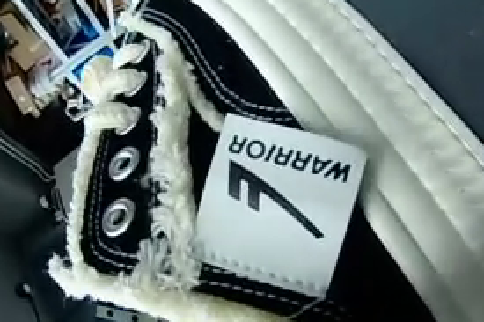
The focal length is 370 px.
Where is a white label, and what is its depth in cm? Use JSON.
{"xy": [280, 185], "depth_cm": 8.4}
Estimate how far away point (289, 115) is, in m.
0.095
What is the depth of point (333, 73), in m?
0.093
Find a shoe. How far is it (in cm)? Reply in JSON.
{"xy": [456, 287], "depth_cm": 7.5}
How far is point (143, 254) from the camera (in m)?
0.088
